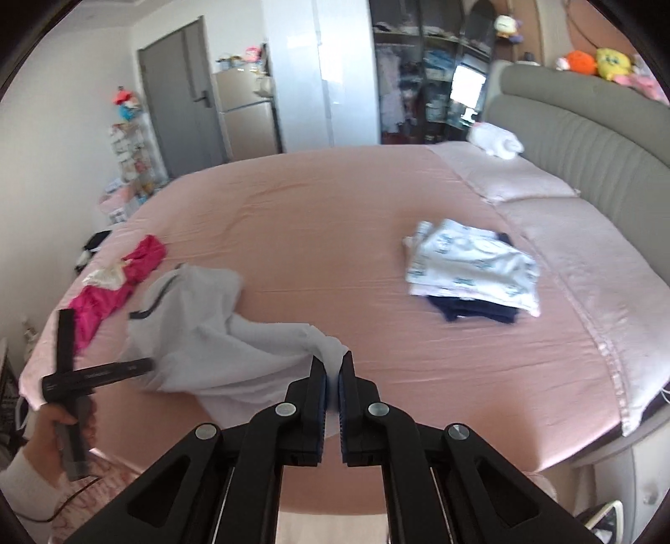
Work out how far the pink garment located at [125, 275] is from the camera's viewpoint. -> About 0.492 m.
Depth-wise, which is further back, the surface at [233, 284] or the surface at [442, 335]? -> The surface at [233, 284].
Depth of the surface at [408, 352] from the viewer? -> About 0.329 m.
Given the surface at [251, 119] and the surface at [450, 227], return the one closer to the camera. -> The surface at [450, 227].
